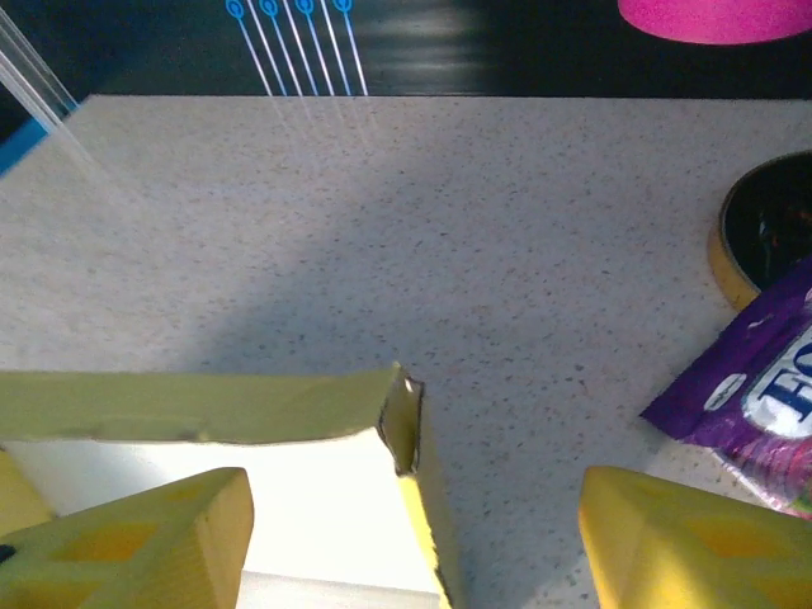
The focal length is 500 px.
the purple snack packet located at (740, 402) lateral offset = right by 14.4 centimetres
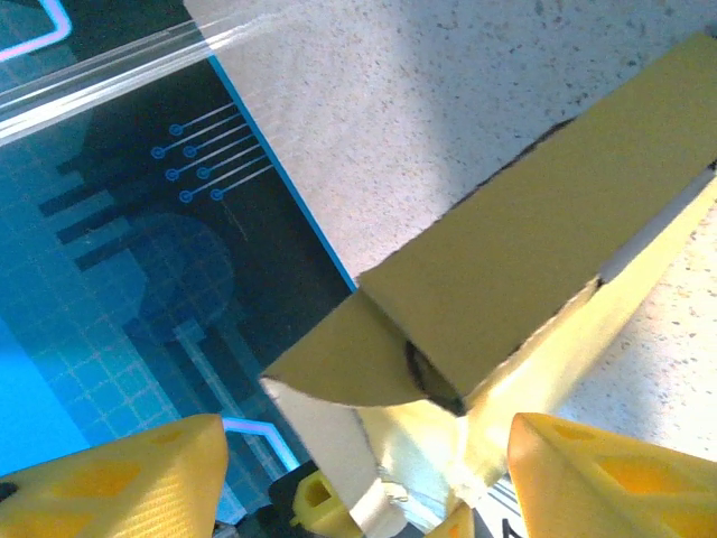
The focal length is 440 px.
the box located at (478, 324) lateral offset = right by 2.1 centimetres
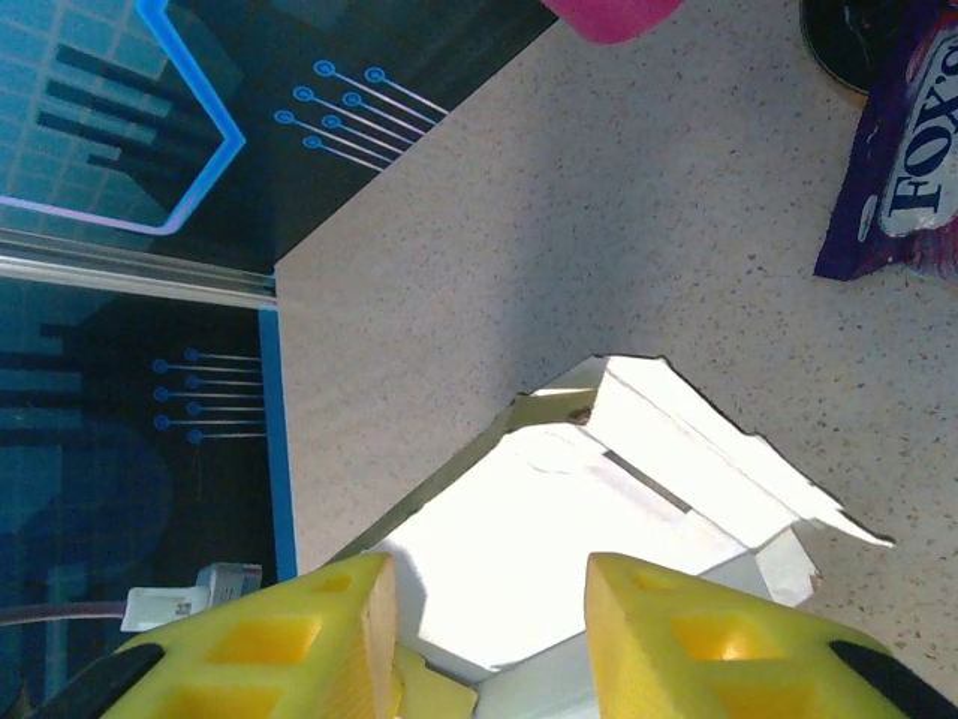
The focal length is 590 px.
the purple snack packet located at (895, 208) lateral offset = right by 19.3 centimetres
